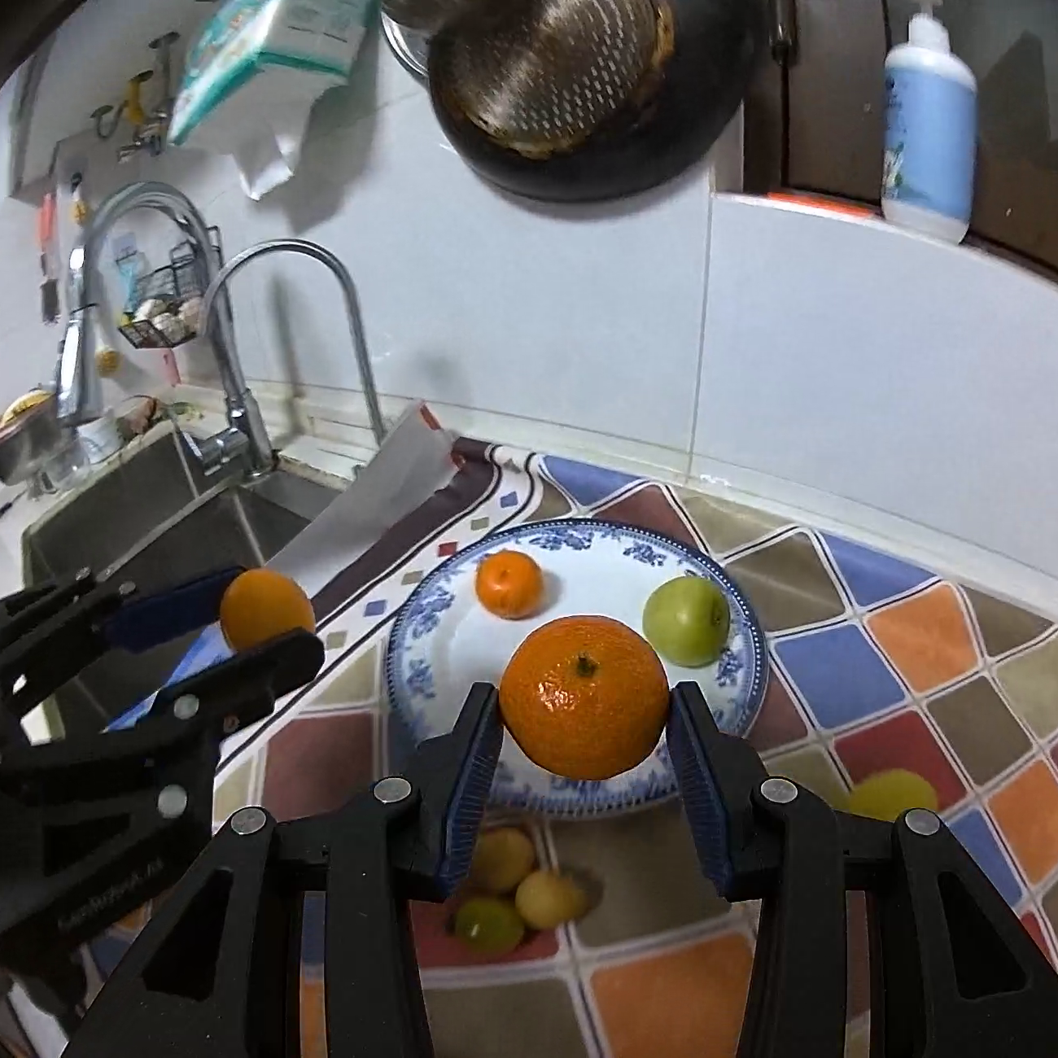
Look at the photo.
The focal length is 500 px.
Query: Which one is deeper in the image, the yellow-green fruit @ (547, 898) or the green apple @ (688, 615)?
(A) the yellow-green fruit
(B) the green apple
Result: (B)
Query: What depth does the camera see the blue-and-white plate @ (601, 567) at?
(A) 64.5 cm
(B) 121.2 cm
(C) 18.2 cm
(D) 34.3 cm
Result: (D)
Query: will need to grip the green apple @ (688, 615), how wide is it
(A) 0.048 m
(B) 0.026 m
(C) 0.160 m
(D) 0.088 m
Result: (A)
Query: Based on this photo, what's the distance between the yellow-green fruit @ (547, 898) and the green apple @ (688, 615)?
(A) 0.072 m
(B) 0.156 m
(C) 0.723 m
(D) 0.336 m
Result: (B)
